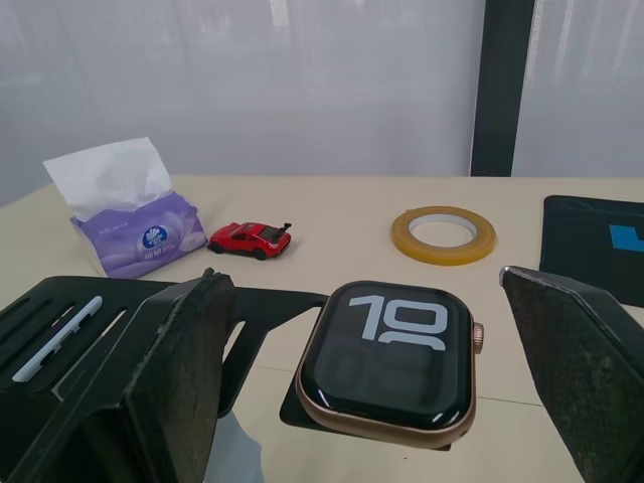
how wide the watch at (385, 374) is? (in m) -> About 0.036 m across.
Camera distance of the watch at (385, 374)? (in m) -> Looks like 0.082 m.
